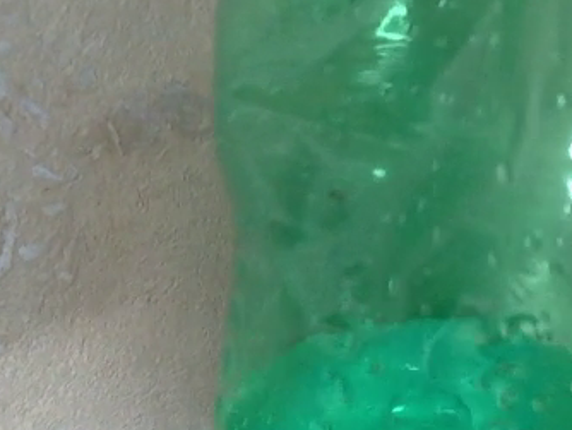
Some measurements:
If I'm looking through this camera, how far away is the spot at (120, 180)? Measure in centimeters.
11.5 cm.

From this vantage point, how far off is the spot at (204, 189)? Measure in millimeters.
115 mm.

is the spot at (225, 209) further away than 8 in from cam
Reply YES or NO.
NO.

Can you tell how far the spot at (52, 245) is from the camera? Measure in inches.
4.7 in.

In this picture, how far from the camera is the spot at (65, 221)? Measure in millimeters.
117 mm.

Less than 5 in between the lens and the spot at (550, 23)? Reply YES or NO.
YES.

